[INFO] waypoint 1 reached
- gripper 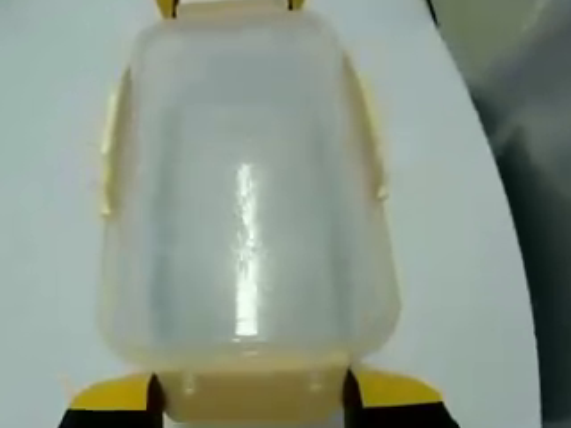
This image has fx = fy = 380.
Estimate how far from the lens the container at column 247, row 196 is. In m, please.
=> 0.206
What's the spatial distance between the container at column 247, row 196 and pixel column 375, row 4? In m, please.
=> 0.247
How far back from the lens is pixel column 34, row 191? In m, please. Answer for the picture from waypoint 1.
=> 0.226
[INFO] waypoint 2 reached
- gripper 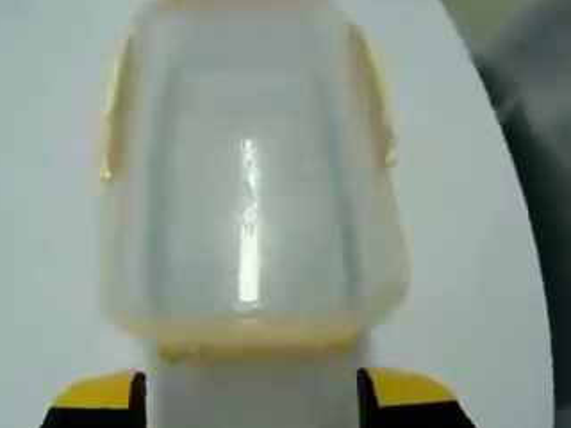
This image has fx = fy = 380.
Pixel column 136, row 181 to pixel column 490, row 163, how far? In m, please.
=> 0.230
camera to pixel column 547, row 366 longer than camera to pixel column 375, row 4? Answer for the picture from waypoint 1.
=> no
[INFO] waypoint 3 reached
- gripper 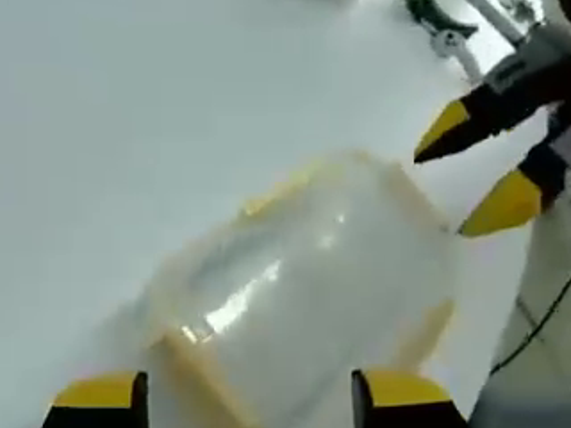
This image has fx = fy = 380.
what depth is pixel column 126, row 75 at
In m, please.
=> 0.270
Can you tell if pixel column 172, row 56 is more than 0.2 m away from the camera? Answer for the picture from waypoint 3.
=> yes
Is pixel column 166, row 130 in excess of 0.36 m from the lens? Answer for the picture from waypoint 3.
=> no
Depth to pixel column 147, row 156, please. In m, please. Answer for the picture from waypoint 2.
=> 0.216
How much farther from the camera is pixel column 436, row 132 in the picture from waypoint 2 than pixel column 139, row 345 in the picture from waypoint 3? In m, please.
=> 0.052
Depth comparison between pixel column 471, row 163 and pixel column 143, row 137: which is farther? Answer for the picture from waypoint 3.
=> pixel column 471, row 163
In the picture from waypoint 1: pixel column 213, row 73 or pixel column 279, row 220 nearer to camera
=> pixel column 279, row 220
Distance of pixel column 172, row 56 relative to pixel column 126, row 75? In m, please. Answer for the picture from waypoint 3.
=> 0.054
